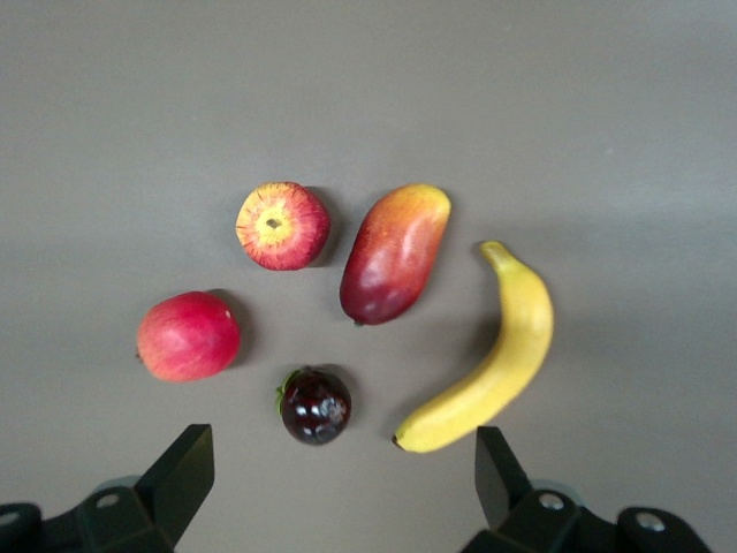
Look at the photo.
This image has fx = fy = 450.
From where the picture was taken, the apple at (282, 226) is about 333 mm away.
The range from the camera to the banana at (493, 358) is 358 mm.
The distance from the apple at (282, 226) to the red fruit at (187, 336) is 116 mm.
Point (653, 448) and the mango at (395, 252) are 283 mm apart.
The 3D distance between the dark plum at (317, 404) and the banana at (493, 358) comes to 146 mm.
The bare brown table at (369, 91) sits 375 mm from the camera.
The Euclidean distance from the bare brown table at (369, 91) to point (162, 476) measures 338 mm.
